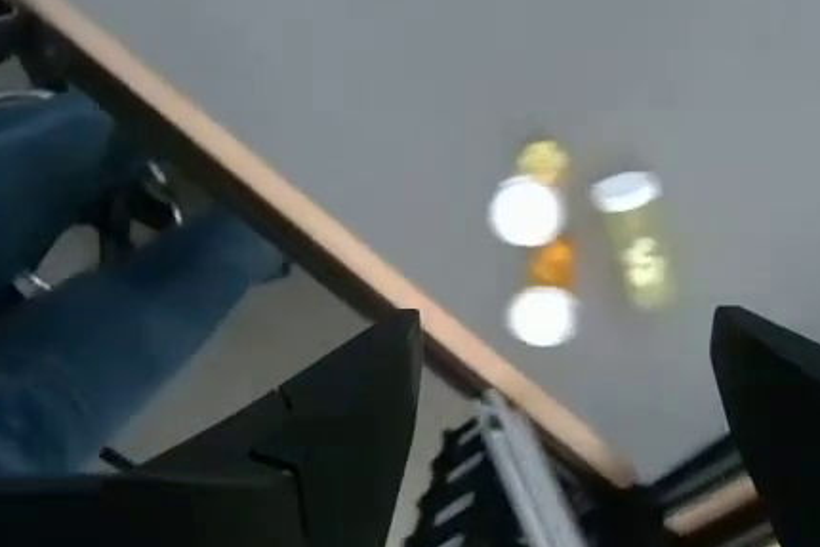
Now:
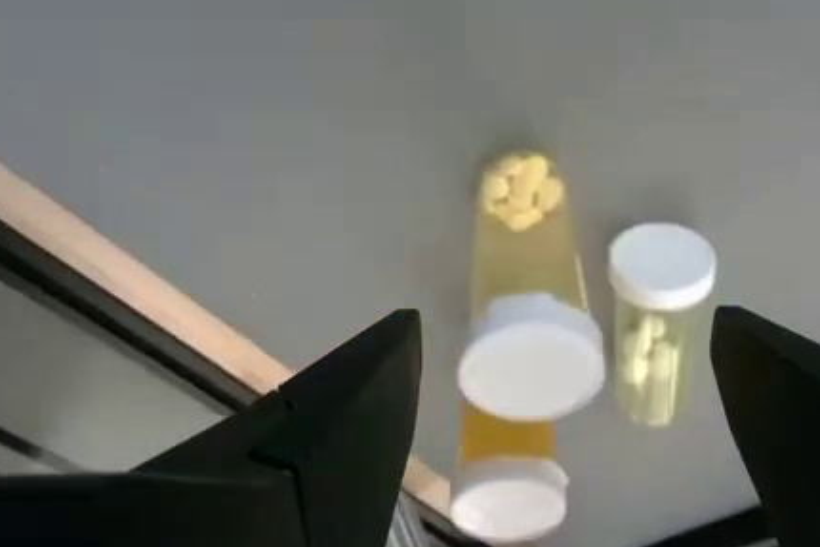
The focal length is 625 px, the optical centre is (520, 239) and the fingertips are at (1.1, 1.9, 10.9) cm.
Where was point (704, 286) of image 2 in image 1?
[651, 194]
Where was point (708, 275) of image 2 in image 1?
[647, 187]
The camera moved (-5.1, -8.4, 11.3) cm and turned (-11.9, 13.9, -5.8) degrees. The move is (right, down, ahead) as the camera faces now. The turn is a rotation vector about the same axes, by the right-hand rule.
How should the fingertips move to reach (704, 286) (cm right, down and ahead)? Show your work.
Same point in image 1: (651, 194)
Lens distortion: small
With the camera's turn undone = (651, 194) rotated by (11.9, -13.9, 5.8) degrees = (510, 68)
Disparity in y = 68 - 286 = -218 px
Pixels from centre = 68 - 239 = -171 px
Depth = (focal length * move down - pixels from centre * move ahead) / disparity = (625 * (-8.4) - (-171) * 11.3) / (-218) = (-5250 - (-1932.3)) / (-218) = -3317.7 / (-218) = 15.2 cm
Right of the camera = (x - centre x) * depth / focal length = (704 - 520) * 15.2 / 625 = 4.5 cm
Down from the camera = (y - centre y) * depth / focal length = (286 - 239) * 15.2 / 625 = 1.1 cm
From the fingertips = (right, down, depth) - fingertips = (4.5, 1.1, 15.2) - (1.1, 1.9, 10.9) = (3.4, -0.8, 4.3) cm
Between the fingers? no
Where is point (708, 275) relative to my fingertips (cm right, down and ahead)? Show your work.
Same point in image 1: (647, 187)
Lens distortion: small
With the camera's turn undone = (647, 187) rotated by (11.9, -13.9, 5.8) degrees = (507, 60)
Disparity in y = 60 - 275 = -215 px
Pixels from centre = 60 - 239 = -179 px
Depth = (focal length * move down - pixels from centre * move ahead) / disparity = (625 * (-8.4) - (-179) * 11.3) / (-215) = (-5250 - (-2022.7)) / (-215) = -3227.3 / (-215) = 15.0 cm
Right of the camera = (x - centre x) * depth / focal length = (708 - 520) * 15.0 / 625 = 4.5 cm
Down from the camera = (y - centre y) * depth / focal length = (275 - 239) * 15.0 / 625 = 0.9 cm
From the fingertips = (right, down, depth) - fingertips = (4.5, 0.9, 15.0) - (1.1, 1.9, 10.9) = (3.4, -1.0, 4.1) cm
Between the fingers? no
